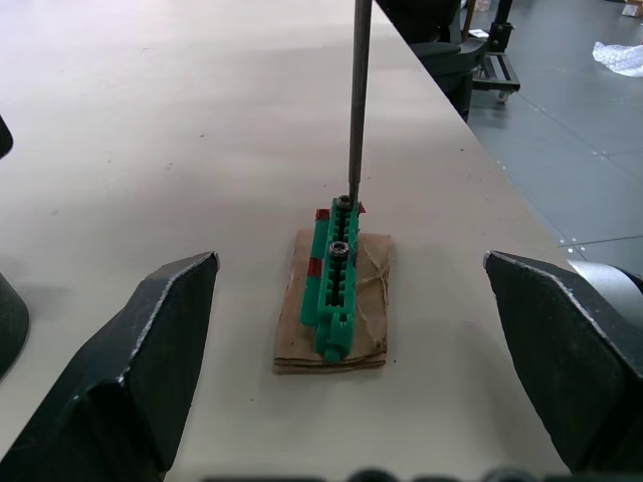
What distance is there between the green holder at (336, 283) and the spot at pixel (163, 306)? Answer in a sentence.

As the crow flies, the green holder at (336, 283) to the spot at pixel (163, 306) is 0.043 m.

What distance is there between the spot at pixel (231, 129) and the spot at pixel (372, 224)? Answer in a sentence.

As the crow flies, the spot at pixel (231, 129) to the spot at pixel (372, 224) is 0.094 m.

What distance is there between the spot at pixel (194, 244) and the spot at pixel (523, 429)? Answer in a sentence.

As the crow flies, the spot at pixel (194, 244) to the spot at pixel (523, 429) is 0.104 m.

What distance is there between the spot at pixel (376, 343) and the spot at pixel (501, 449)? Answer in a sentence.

As the crow flies, the spot at pixel (376, 343) to the spot at pixel (501, 449) is 0.034 m.

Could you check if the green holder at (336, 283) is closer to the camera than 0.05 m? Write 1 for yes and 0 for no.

0

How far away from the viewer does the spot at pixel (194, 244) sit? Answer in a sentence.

The distance between the camera and the spot at pixel (194, 244) comes out to 0.130 m.

